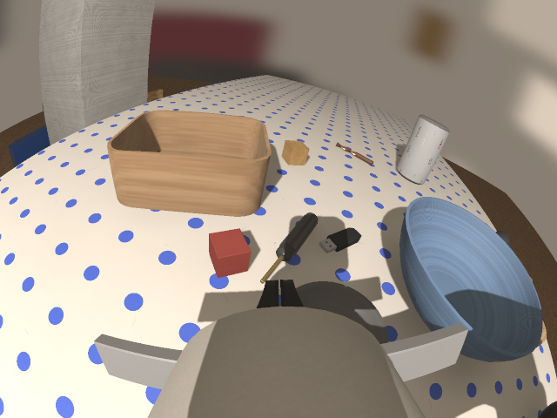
Need depth of the screwdriver @ [293, 241] from the camera.

approximately 0.193 m

Pick the farther one: the bowl @ [468, 280] or the can @ [422, 150].

the can

Which is closer: the cube @ [229, 252], the spot at pixel [354, 269]?

the cube @ [229, 252]

